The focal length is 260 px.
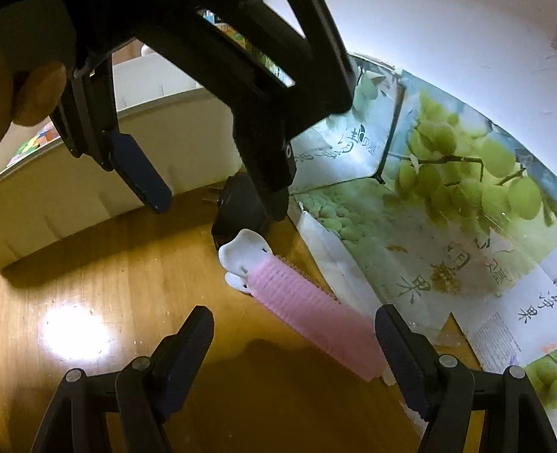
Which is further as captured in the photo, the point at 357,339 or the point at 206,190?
the point at 206,190

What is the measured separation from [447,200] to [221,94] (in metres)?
0.17

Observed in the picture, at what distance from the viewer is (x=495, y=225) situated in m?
0.12

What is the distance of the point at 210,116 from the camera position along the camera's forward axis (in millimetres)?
160

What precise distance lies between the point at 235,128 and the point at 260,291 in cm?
8.2

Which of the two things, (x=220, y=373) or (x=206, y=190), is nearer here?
(x=220, y=373)

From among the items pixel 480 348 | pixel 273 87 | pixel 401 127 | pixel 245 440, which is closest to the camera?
pixel 273 87

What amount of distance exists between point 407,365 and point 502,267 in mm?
117

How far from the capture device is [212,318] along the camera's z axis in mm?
112

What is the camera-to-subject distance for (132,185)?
4.93 inches

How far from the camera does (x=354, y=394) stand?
0.11 m

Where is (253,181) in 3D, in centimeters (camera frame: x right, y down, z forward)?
(-0.9, -1.7, 9.8)

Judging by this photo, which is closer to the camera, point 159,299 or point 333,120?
point 159,299

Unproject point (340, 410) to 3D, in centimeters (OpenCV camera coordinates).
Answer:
(3.0, 9.4, 10.7)

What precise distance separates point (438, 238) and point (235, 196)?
0.506 feet

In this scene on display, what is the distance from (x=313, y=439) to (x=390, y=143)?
0.22m

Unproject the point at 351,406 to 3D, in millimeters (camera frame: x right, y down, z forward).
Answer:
(36, 93, 108)

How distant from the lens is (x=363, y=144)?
23.0 centimetres

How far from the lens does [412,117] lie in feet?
0.54

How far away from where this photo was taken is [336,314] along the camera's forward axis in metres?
0.12

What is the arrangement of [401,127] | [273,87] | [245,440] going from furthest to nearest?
[401,127], [245,440], [273,87]

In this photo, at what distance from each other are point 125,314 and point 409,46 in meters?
0.27

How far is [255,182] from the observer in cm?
9.8
